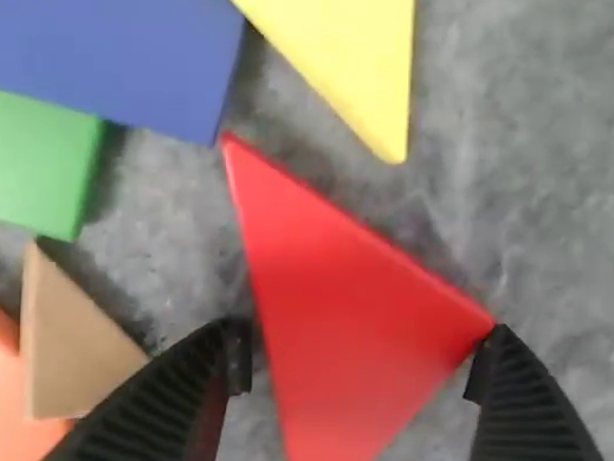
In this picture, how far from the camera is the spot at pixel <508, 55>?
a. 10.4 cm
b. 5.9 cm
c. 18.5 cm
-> a.
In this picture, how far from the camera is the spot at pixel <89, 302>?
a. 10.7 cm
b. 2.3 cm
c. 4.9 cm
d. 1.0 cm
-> a.
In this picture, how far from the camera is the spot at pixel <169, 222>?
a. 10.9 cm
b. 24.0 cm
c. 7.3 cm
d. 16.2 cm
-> a.
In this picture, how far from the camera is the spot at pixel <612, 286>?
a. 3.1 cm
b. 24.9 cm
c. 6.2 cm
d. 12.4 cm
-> d.
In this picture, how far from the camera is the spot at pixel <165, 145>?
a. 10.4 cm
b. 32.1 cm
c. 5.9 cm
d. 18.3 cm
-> a.
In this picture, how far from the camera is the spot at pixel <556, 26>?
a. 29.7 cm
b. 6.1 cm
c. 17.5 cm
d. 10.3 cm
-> d.
